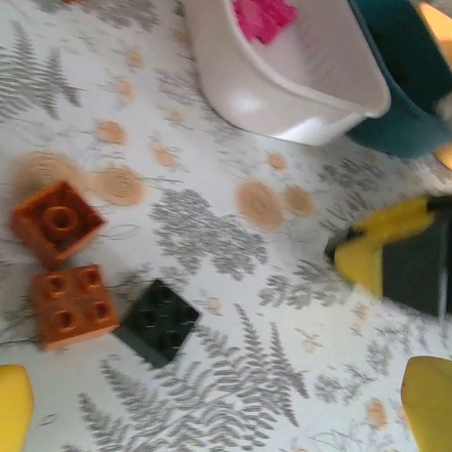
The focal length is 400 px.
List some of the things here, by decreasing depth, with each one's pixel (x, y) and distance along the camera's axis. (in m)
orange toy brick: [55, 222], 0.196 m
black toy brick: [158, 324], 0.194 m
orange toy brick: [72, 305], 0.177 m

